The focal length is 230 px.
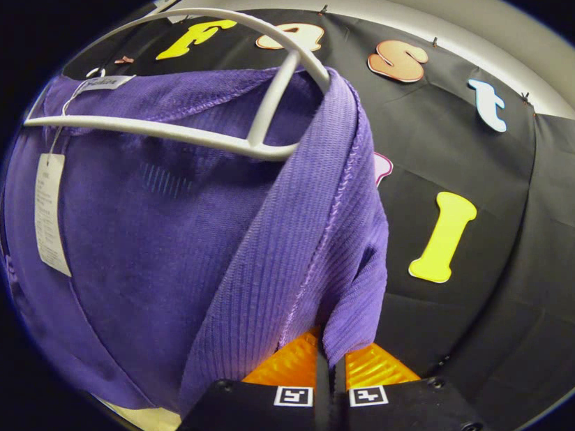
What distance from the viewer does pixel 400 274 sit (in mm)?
504

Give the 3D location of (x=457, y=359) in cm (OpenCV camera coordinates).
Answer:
(59.0, 60.8, 46.2)

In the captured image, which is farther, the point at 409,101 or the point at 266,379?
the point at 409,101

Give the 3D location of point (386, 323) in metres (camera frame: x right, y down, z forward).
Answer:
(0.271, 0.354, 0.517)

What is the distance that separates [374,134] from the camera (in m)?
0.507

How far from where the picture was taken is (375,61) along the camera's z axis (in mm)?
506

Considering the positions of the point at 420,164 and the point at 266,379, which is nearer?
the point at 266,379

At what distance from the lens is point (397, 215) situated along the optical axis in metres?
0.499

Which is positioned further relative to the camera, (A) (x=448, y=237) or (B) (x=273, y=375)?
(A) (x=448, y=237)

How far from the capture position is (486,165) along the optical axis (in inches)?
17.98

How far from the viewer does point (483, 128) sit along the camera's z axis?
1.488ft

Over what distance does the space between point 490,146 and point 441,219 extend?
1.178 ft

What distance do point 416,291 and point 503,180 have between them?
505mm

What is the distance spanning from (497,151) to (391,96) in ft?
1.356

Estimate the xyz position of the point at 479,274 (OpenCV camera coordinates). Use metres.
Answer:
(0.580, 0.204, 0.468)

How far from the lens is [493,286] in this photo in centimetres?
45.7

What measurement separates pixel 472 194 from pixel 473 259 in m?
0.223

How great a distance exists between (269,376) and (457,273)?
0.648 m

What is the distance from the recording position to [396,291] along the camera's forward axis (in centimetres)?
50.8

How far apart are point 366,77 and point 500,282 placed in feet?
2.873

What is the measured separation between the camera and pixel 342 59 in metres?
0.516
